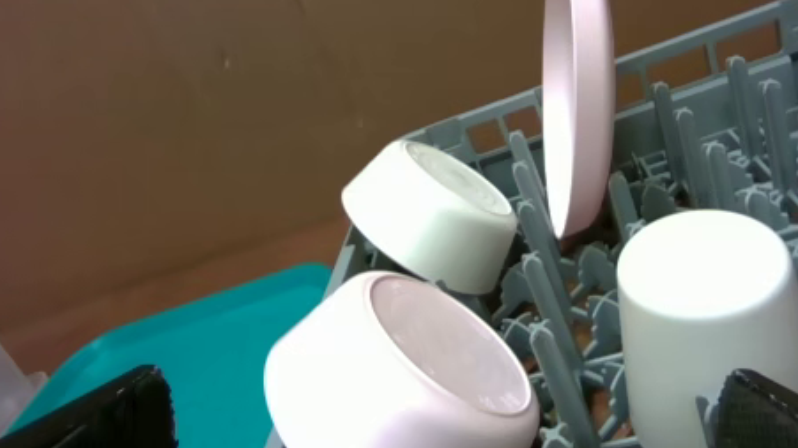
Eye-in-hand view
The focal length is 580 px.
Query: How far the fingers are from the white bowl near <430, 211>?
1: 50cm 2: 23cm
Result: 2
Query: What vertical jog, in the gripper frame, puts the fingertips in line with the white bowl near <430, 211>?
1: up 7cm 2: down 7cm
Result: 2
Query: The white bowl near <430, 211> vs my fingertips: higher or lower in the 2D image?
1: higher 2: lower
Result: 1
